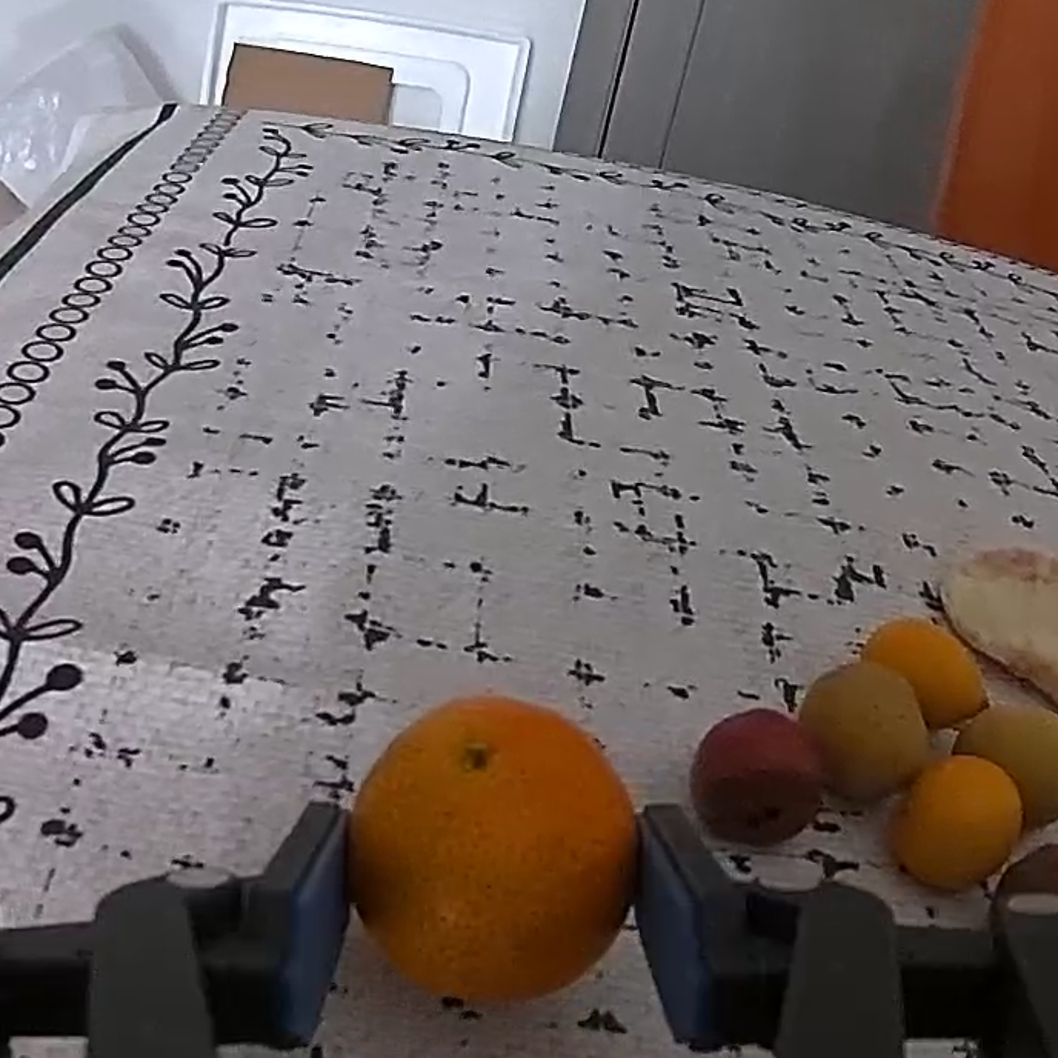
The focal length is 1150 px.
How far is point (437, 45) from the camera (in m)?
1.574
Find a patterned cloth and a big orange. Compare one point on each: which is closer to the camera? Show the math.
Patterned cloth: at (292, 439), depth ≈ 27.3 cm
Big orange: at (489, 826), depth ≈ 13.4 cm
Depths: 13.4 < 27.3
Closer to the camera: big orange
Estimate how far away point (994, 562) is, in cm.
27.2
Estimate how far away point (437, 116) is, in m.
1.635
